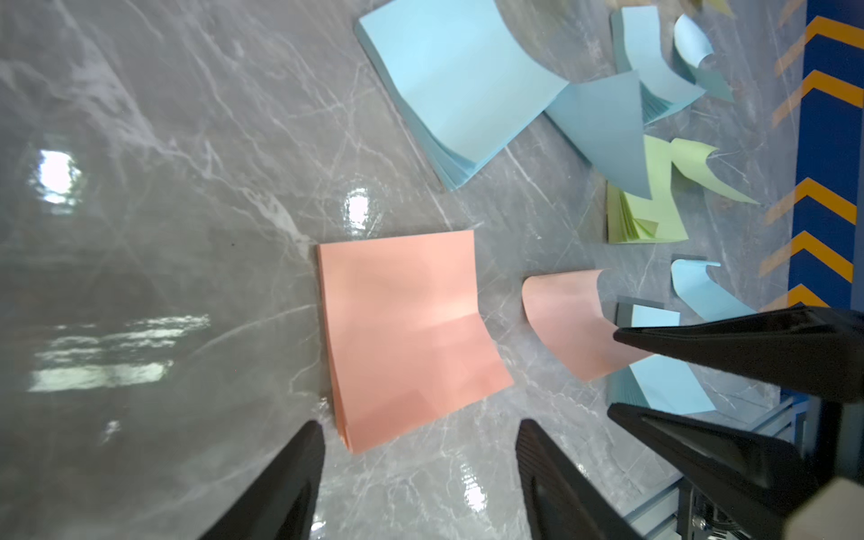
lateral correction for the blue page at pixel (703, 295)	right
the pink page at pixel (415, 361) range from camera	13 centimetres
the blue page at pixel (703, 295) depth from viewpoint	29 centimetres
